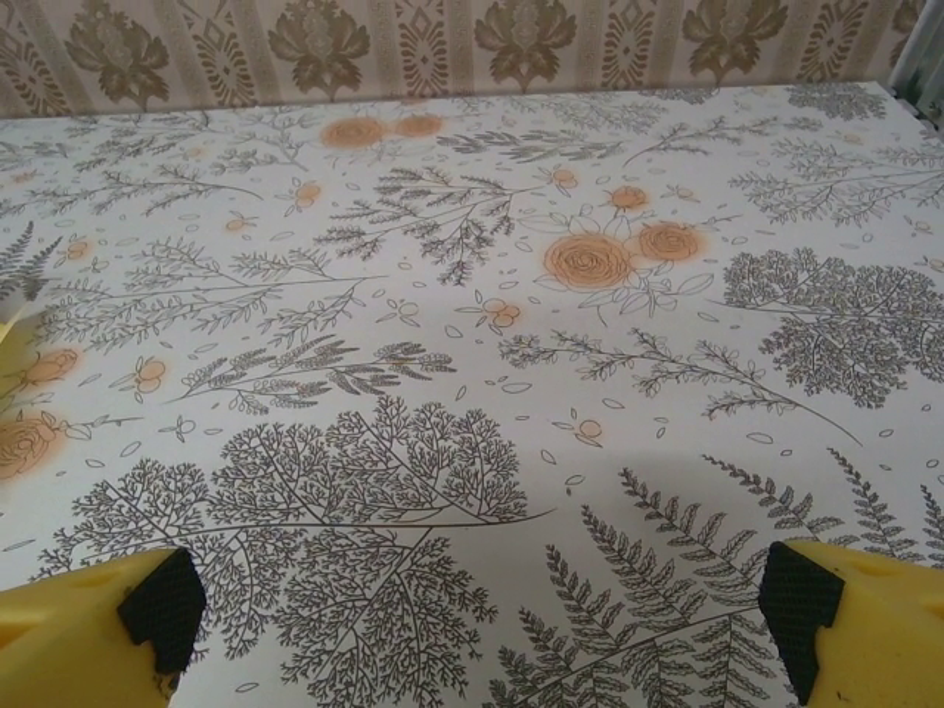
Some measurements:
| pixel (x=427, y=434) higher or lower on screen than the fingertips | higher |
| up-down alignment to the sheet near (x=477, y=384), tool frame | down 3.3 cm |
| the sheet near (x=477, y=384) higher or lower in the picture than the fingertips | higher |
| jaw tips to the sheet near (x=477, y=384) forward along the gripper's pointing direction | 12.7 cm |
